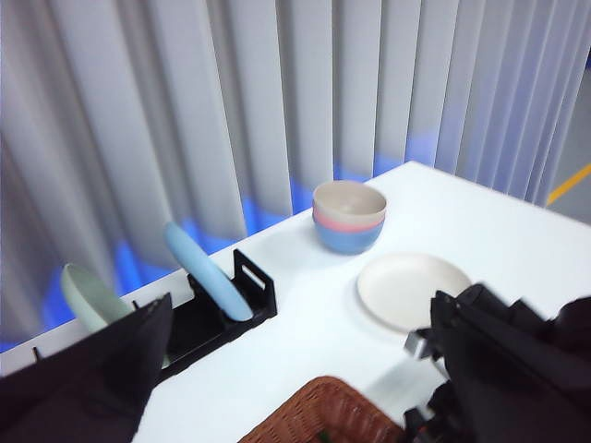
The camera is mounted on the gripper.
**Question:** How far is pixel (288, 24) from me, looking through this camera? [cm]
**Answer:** About 80.6 centimetres.

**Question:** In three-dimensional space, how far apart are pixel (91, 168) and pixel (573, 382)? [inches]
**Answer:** About 29.5 inches.

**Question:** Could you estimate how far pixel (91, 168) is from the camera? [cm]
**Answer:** About 70.0 centimetres.

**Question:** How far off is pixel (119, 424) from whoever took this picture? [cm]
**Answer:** About 9.9 centimetres.

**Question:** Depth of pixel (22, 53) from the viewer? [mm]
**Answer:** About 563 millimetres.

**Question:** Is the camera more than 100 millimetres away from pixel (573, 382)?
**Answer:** Nope.

